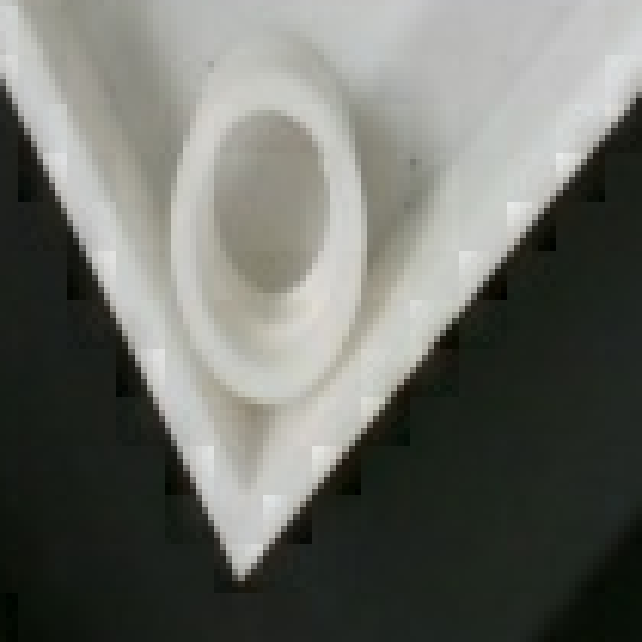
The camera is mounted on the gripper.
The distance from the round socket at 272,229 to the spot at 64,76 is 44 mm.
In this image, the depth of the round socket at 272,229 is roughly 186 mm.
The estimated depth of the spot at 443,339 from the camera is 195 mm.
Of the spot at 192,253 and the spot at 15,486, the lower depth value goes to the spot at 192,253.
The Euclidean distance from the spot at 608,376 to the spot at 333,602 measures 63 mm.
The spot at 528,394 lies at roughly 198 mm from the camera.
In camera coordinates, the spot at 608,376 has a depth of 198 mm.
